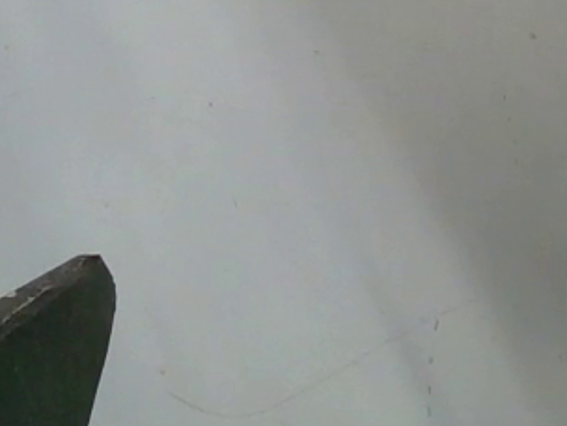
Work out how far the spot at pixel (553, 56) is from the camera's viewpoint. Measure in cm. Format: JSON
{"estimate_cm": 51}
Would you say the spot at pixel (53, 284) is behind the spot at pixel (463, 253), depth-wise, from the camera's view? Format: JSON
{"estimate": false}
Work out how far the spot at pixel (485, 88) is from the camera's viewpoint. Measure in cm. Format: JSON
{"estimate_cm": 49}
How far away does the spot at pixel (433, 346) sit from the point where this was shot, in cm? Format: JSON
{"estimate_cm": 41}
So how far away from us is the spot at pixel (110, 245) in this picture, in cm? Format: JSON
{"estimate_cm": 43}
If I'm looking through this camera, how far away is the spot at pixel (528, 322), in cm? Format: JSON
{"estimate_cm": 42}
